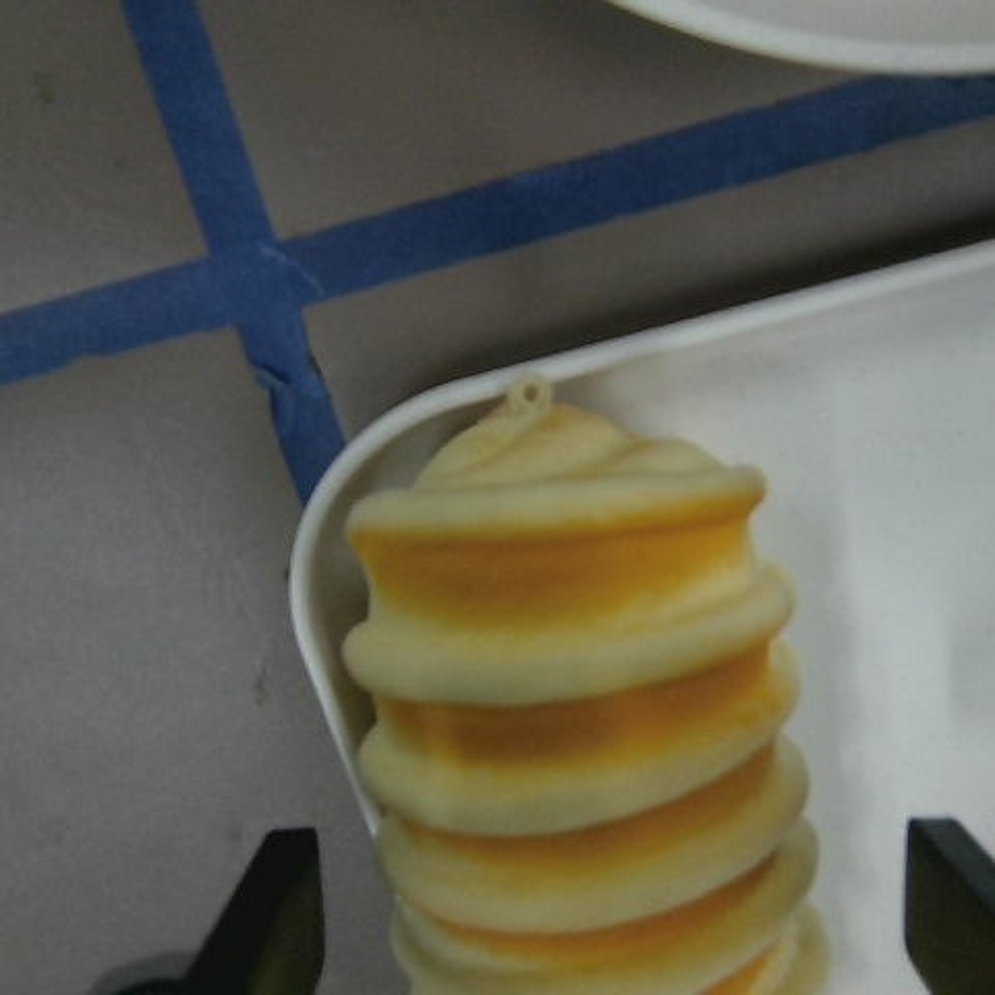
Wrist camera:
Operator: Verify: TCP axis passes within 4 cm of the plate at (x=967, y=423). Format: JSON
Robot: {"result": false}
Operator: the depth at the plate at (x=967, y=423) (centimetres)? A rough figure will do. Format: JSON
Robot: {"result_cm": 15}
